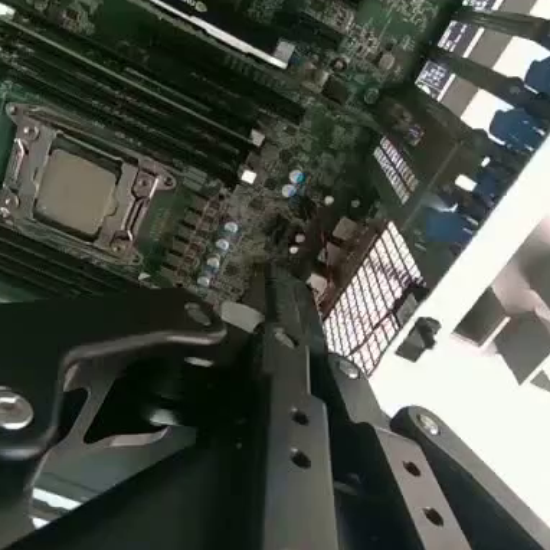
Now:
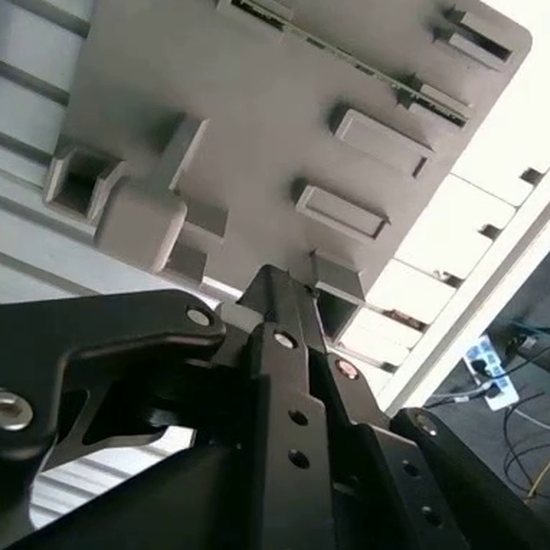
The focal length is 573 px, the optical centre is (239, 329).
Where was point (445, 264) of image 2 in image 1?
out of view
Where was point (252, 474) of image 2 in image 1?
on the gripper
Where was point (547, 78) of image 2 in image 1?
out of view
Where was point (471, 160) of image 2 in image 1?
out of view
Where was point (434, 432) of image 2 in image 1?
on the gripper
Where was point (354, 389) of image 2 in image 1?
on the gripper
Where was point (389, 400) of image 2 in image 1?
out of view
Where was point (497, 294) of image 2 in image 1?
out of view
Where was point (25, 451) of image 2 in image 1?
on the gripper
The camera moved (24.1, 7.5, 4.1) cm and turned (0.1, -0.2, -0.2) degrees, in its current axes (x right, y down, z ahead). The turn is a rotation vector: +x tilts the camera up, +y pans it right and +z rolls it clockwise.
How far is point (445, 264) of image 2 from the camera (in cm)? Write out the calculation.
Match in image 1: out of view, so can't triangulate
Estimated depth ≈ 37.4 cm
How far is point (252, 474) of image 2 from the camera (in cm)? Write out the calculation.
Match in image 1: it moves with the camera, so can't triangulate
Estimated depth ≈ 8.0 cm
